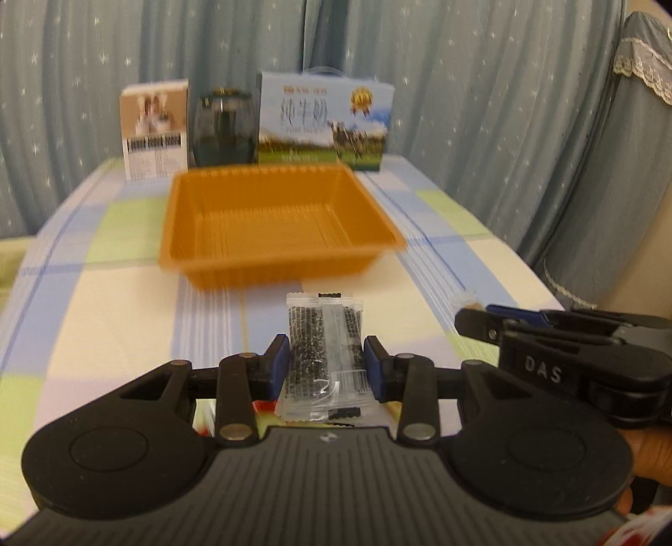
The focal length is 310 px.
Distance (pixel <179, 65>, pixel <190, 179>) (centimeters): 43.5
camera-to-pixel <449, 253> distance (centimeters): 46.7
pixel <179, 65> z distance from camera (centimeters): 58.5
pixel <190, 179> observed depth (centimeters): 41.0
